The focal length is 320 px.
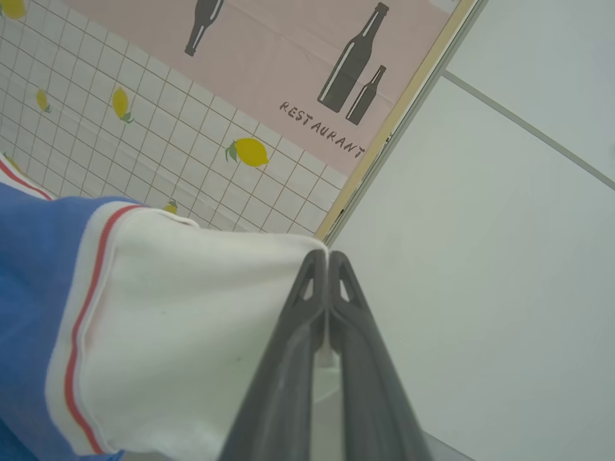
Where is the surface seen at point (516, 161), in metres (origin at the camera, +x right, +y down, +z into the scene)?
(0.460, -0.153, 0.680)

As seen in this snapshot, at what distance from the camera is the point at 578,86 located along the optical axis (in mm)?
630

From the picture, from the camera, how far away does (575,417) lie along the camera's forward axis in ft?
2.619

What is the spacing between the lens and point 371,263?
795 millimetres

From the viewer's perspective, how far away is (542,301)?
74.1 cm

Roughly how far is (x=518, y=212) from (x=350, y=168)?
0.426 m

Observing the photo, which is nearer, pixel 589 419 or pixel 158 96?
pixel 158 96

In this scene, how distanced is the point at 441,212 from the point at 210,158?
0.525 meters

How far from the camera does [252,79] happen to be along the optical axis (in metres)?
0.574

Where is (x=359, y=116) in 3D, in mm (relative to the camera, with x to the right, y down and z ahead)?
(93, -202, 555)

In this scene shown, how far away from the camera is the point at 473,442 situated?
2.865ft

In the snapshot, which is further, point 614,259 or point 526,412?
point 526,412

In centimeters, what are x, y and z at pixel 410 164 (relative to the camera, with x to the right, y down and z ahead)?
(23.8, -15.1, 72.0)

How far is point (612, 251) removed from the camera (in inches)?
27.06

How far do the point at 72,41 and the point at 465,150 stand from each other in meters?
0.848

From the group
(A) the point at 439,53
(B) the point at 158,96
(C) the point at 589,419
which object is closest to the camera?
(A) the point at 439,53

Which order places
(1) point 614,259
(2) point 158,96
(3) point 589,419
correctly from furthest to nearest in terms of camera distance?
1. (3) point 589,419
2. (1) point 614,259
3. (2) point 158,96

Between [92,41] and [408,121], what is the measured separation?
663 mm

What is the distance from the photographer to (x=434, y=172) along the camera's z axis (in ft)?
2.348

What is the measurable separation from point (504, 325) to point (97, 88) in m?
1.066

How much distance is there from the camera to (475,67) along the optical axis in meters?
0.656

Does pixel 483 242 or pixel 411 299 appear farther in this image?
pixel 411 299

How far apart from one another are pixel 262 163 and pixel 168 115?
21.2cm
